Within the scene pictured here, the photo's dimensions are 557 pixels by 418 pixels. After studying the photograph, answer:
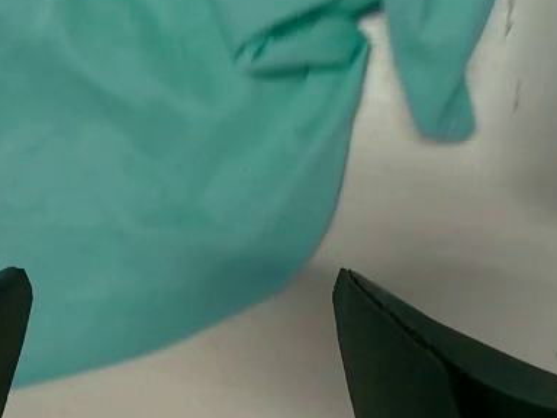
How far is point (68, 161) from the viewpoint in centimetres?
29.9

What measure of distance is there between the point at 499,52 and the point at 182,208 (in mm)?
160

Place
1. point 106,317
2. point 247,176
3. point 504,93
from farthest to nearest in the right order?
point 106,317, point 247,176, point 504,93

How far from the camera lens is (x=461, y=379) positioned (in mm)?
83

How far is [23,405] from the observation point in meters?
0.332

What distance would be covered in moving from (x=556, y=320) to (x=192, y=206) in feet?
0.571

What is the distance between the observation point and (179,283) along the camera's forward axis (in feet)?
0.974

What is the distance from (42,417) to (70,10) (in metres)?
0.238

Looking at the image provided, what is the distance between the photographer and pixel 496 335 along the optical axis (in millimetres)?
269

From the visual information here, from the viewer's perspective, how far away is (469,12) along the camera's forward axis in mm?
248

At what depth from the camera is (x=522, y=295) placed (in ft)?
0.867

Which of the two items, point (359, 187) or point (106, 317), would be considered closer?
point (359, 187)

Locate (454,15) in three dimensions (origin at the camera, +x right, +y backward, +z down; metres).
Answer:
(0.073, -0.249, -0.081)

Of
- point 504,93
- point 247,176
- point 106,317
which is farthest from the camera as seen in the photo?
point 106,317

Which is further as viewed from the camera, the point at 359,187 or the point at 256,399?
the point at 256,399

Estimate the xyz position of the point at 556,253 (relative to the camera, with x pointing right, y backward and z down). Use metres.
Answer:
(0.118, -0.259, 0.019)

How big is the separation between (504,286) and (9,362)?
214 mm

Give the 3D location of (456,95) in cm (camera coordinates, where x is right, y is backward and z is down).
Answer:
(7.6, -25.6, -4.9)

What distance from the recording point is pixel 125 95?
286mm

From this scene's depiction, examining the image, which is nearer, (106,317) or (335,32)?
(335,32)

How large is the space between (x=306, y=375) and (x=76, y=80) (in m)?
0.194

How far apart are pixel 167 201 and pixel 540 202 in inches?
6.76

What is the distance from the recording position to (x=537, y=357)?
0.267 m
